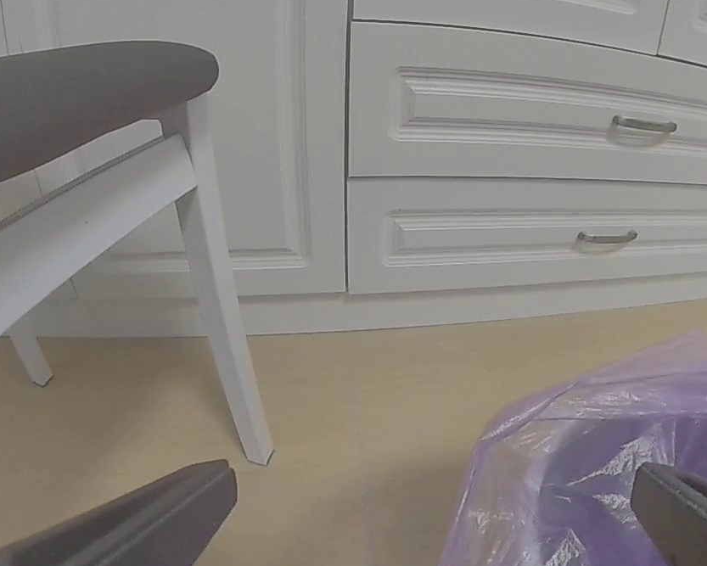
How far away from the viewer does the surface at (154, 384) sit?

60.8 cm

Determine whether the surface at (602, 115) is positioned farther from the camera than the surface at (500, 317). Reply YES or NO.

NO

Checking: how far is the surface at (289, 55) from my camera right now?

44.2 cm

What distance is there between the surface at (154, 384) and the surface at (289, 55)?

47.2 cm

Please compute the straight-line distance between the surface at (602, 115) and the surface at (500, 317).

36.2 cm

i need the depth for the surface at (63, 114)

16.3 cm

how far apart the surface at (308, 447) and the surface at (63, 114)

46.1 cm

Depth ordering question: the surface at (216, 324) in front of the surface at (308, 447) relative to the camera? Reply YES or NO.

YES

